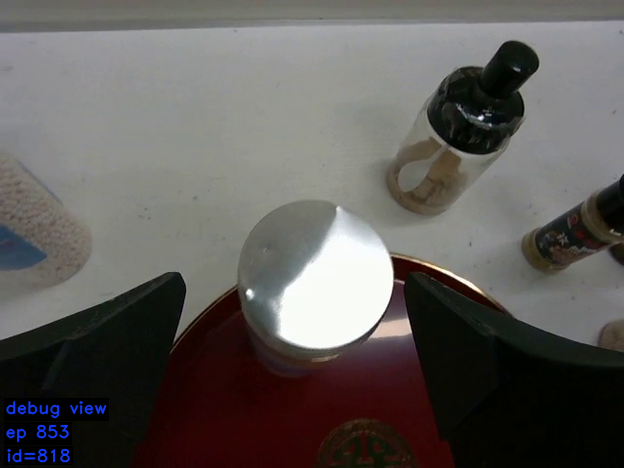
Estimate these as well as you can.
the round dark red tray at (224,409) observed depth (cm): 25.3
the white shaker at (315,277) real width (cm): 5.9
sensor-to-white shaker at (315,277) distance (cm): 13.8
